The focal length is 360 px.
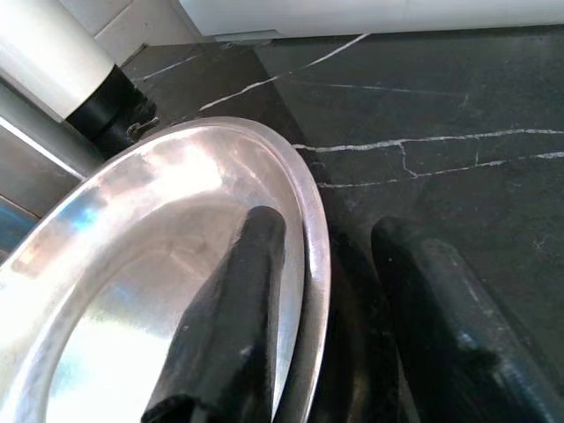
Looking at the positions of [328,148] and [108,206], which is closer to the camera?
[328,148]

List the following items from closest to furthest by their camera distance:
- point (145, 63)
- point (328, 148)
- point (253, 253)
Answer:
1. point (253, 253)
2. point (328, 148)
3. point (145, 63)

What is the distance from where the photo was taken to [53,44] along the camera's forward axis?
0.280 meters

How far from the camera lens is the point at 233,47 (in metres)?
0.312

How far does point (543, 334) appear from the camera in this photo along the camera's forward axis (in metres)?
0.085

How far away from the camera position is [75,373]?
0.532 feet

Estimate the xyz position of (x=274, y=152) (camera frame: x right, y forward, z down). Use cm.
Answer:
(-0.3, 14.2, -2.2)

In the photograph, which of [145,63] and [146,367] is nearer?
[146,367]

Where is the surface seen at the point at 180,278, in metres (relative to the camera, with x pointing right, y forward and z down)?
(-0.048, 0.166, 0.033)

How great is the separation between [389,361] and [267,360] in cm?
5.1

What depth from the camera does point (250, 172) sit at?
164mm

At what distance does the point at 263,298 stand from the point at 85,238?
17.7 cm

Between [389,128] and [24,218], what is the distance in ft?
0.736

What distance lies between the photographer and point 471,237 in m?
0.112

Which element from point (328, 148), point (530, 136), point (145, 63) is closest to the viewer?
point (530, 136)

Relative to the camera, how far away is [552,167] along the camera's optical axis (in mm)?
114

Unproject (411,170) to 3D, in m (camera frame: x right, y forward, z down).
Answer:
(0.051, 0.139, -0.015)

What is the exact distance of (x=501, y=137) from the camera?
0.427 ft

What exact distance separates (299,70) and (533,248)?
174mm

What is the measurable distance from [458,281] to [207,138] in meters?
0.136

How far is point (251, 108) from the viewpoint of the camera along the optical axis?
220 mm

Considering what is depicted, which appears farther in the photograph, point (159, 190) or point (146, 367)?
point (159, 190)

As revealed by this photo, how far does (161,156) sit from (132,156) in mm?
20
